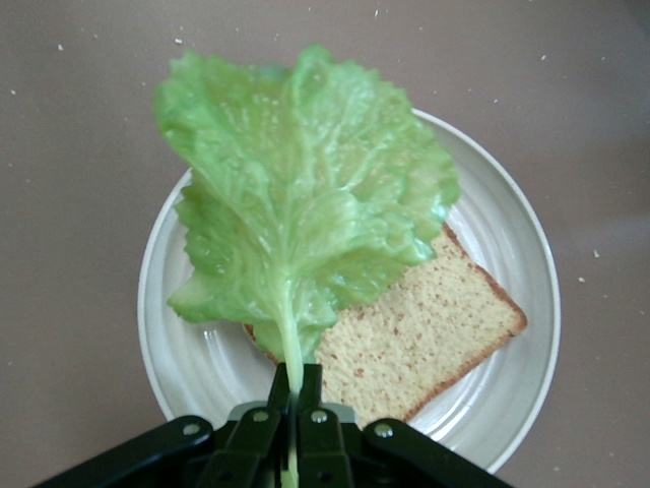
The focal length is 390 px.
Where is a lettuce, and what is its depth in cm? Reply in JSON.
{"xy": [305, 193], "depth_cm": 13.3}
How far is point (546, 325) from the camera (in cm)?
18.8
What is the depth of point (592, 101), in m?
0.25
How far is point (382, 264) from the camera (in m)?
0.15
